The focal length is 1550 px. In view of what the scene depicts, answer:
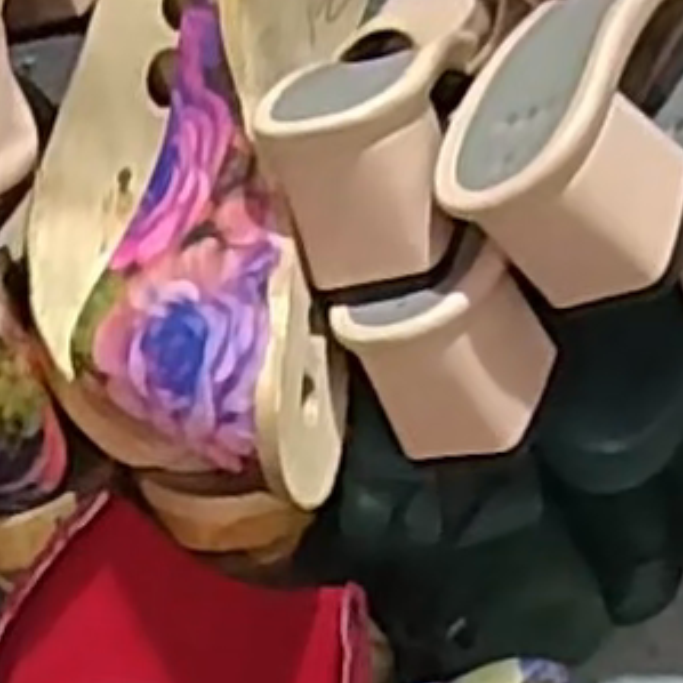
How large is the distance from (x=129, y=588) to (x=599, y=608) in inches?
7.54

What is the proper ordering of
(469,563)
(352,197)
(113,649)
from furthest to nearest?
(469,563)
(113,649)
(352,197)

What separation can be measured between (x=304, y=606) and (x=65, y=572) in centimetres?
8.8

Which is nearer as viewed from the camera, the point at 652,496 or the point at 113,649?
the point at 113,649

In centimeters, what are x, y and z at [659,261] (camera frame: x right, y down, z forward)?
(9.4, -2.3, 47.6)

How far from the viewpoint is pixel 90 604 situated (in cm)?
55.2

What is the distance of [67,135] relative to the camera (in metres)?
0.571

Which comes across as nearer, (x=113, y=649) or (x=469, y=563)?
(x=113, y=649)

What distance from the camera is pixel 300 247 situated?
19.59 inches

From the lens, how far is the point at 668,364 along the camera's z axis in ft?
1.880

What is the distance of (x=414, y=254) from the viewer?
1.607ft

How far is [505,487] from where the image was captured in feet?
1.904

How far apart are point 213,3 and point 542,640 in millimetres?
279

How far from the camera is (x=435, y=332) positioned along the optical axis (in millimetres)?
483

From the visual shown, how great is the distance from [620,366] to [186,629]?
186 millimetres

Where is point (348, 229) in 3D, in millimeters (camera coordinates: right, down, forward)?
(2, -35, 490)

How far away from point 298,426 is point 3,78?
148 mm

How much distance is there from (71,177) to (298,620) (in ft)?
0.600

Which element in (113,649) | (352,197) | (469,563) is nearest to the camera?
(352,197)

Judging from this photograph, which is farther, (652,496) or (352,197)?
(652,496)

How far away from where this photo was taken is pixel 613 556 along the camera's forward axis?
0.649 meters

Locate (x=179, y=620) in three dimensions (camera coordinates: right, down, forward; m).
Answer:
(-0.059, 0.101, 0.554)

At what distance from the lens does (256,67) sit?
1.747 feet
